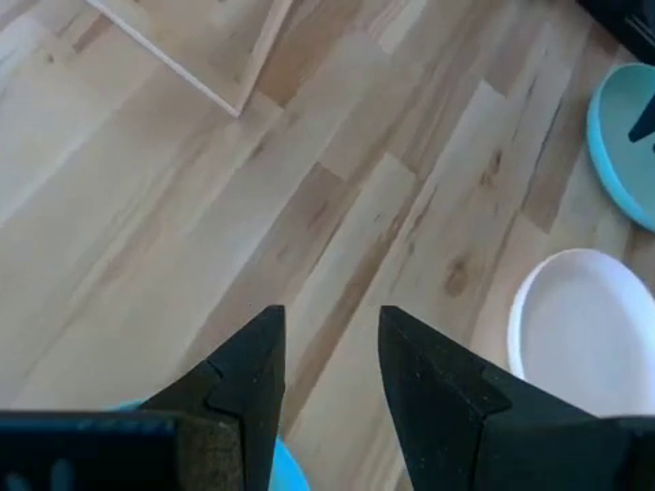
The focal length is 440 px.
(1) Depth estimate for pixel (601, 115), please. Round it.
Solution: 49 centimetres
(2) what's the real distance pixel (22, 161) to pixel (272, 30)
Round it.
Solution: 18 centimetres
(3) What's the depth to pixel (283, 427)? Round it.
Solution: 29 centimetres
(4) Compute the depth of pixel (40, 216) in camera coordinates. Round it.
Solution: 26 centimetres
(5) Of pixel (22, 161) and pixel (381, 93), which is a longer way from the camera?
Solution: pixel (381, 93)
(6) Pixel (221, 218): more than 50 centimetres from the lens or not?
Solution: no
